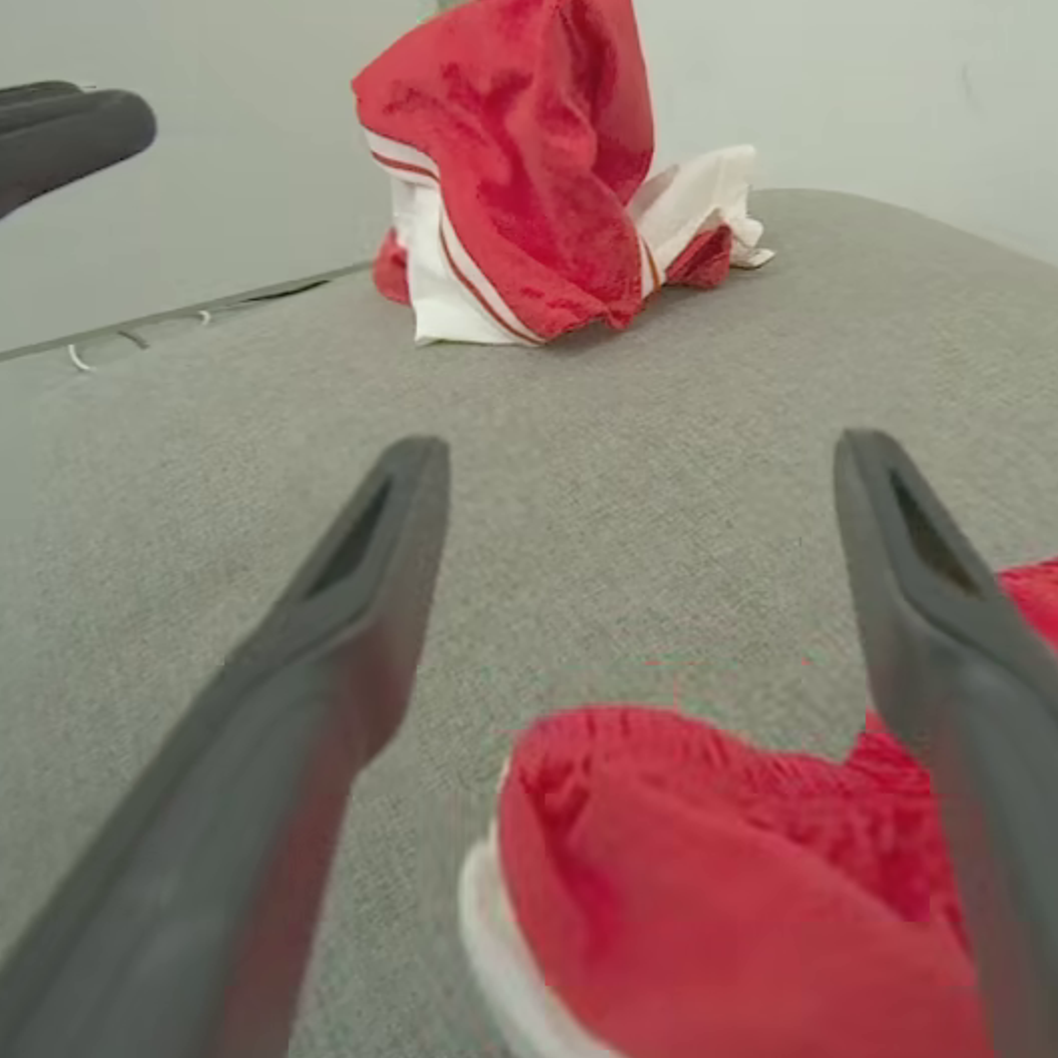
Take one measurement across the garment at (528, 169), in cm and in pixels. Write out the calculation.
Physical size: about 14.9 cm
Edges: (423, 24), (634, 314)
Size in pixels = sqrt((634 - 423)^2 + (314 - 24)^2) = 359 px
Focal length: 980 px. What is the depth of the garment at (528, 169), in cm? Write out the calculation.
Depth = focal length * physical size / size in pixels = 980 * 14.9 / 359 = 40.7 cm
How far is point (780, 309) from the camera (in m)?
0.45
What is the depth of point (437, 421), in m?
0.38
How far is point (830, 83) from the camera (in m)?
0.81
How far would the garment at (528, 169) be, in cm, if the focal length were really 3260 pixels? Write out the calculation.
Depth = focal length * physical size / size in pixels = 3260 * 14.9 / 359 = 135.3 cm
